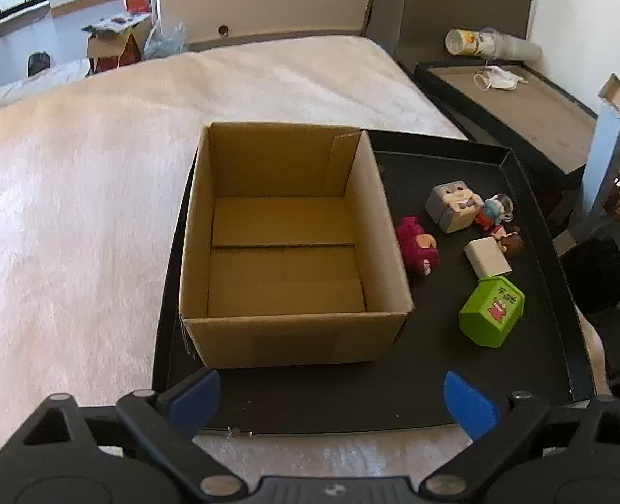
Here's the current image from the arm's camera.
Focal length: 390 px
depth of point 272,338 ... 24.4 centimetres.
camera range to point 170,296 ... 31.9 centimetres.
point 287,79 distance from lens ... 56.7 centimetres.
closer to camera (point 354,374 vs point 59,36) ... Point 354,374.
measured depth of point 405,446 ... 28.6 centimetres.
depth to point 16,173 ... 42.4 centimetres.
